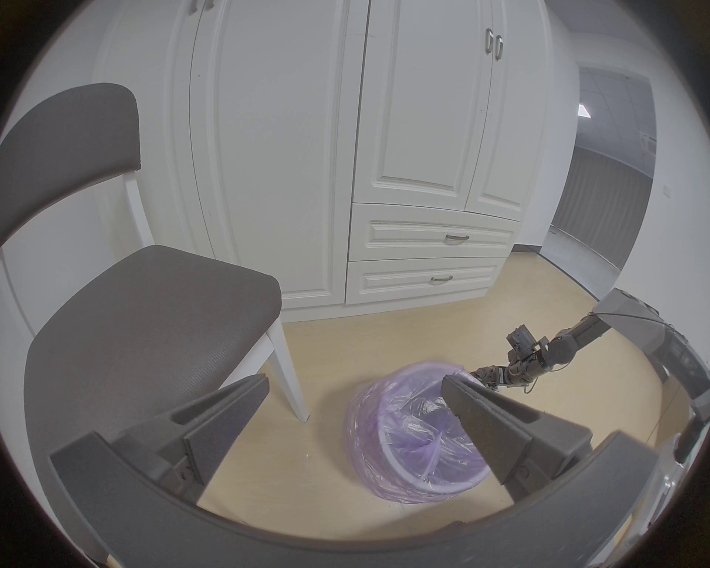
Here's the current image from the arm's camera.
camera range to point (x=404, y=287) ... 73 cm
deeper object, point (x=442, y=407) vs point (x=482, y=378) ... point (x=482, y=378)
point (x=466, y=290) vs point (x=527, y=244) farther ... point (x=527, y=244)
